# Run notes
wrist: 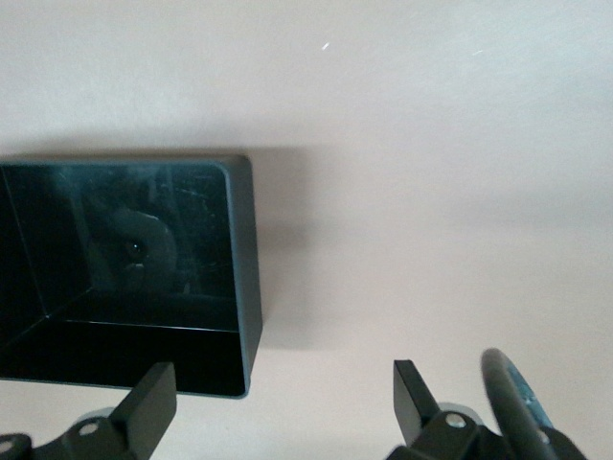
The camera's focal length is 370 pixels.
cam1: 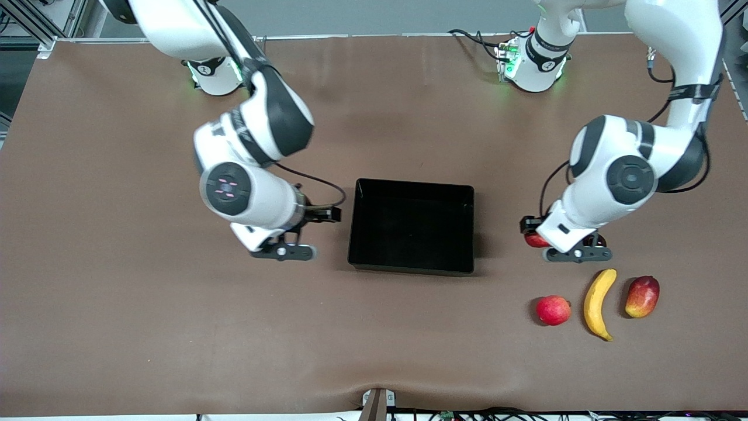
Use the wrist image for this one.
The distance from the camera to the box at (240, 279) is 32.8 cm.
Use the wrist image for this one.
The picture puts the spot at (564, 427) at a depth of 45.8 cm.
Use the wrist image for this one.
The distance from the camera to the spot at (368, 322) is 44.2 cm.
